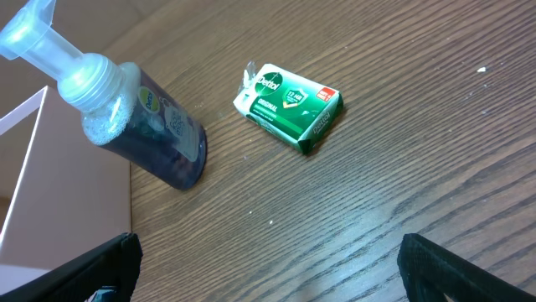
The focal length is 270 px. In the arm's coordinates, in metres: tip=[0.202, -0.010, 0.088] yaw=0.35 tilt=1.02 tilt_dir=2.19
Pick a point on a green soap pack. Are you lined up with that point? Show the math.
Green soap pack: at (293, 106)
Where the gripper would land, going straight down: (328, 278)
Gap right in the picture ~ -0.009 m
Gap up in the picture ~ 0.125 m
Picture right, in the arm's axes = (cos(yaw), sin(yaw)) = (cos(0.35), sin(0.35)) = (0.939, 0.343)
Picture up, in the arm's axes = (-sin(yaw), cos(yaw)) = (-0.343, 0.939)
Move = gap right * picture right + gap up * picture up = -0.009 * (0.939, 0.343) + 0.125 * (-0.343, 0.939) = (-0.051, 0.114) m
Target = tip + move = (0.202, -0.010) + (-0.051, 0.114) = (0.151, 0.104) m
Length of the move = sqrt((-0.051)**2 + 0.114**2) = 0.125 m
Lined up (within 0.02 m)? 0.125 >= 0.02, so no
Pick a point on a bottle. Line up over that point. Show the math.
Bottle: at (136, 124)
Where the gripper would land, going straight down: (328, 278)
Gap right in the picture ~ -0.115 m
Gap up in the picture ~ 0.101 m
Picture right, in the arm's axes = (cos(yaw), sin(yaw)) = (cos(0.35), sin(0.35)) = (0.939, 0.343)
Picture up, in the arm's axes = (-sin(yaw), cos(yaw)) = (-0.343, 0.939)
Move = gap right * picture right + gap up * picture up = -0.115 * (0.939, 0.343) + 0.101 * (-0.343, 0.939) = (-0.143, 0.055) m
Target = tip + move = (0.202, -0.010) + (-0.143, 0.055) = (0.059, 0.045) m
Length of the move = sqrt((-0.143)**2 + 0.055**2) = 0.153 m
Already lined up (within 0.02 m)? 0.153 >= 0.02, so no
